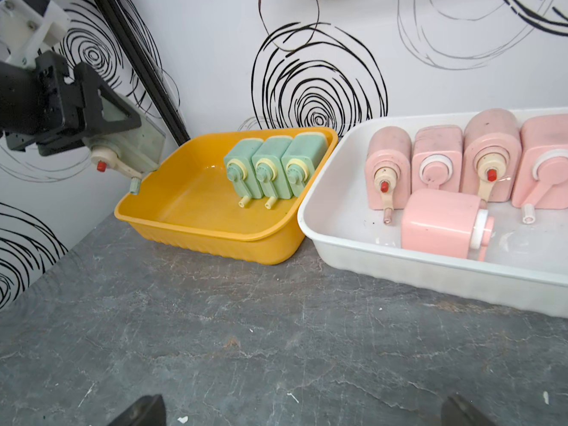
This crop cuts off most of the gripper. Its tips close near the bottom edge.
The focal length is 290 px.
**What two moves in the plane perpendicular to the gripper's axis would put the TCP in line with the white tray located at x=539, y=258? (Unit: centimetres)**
Right by 24.3 cm / down by 5.5 cm

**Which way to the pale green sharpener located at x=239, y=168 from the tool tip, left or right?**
Left

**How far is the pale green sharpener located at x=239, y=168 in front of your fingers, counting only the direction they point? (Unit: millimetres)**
401 mm

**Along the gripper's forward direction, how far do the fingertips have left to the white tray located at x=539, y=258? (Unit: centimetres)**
19.7 cm

